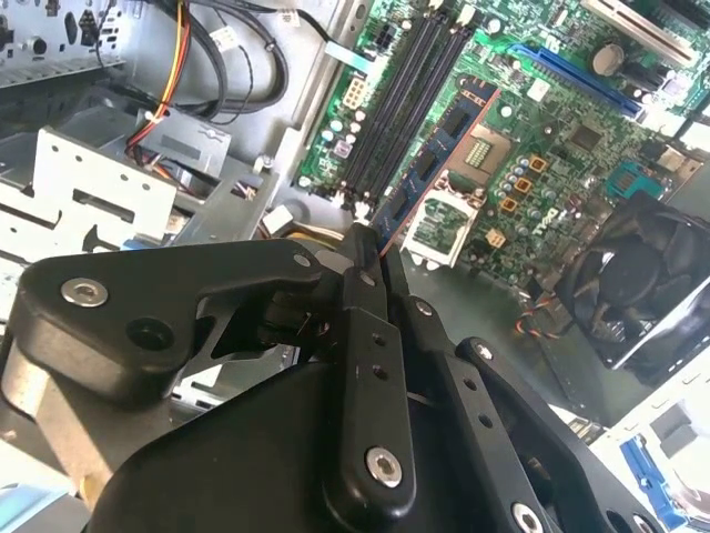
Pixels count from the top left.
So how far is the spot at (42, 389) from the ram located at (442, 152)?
Somewhere around 118 mm.
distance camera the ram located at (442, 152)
It's roughly 139 mm from the lens.
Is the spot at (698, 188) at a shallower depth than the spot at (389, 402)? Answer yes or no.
No
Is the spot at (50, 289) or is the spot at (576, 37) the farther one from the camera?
The spot at (576, 37) is farther.
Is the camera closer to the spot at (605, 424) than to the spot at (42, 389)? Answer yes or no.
No
